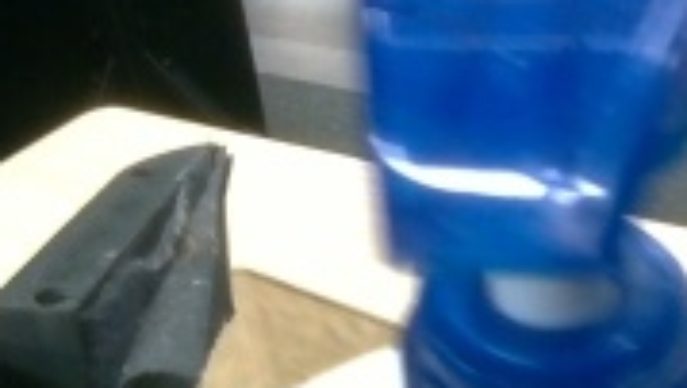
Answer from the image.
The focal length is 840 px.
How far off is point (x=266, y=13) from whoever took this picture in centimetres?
256
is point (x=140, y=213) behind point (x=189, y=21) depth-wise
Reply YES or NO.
NO
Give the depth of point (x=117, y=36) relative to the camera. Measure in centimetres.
156
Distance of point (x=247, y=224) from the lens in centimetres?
53
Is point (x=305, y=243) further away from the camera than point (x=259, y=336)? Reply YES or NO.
YES
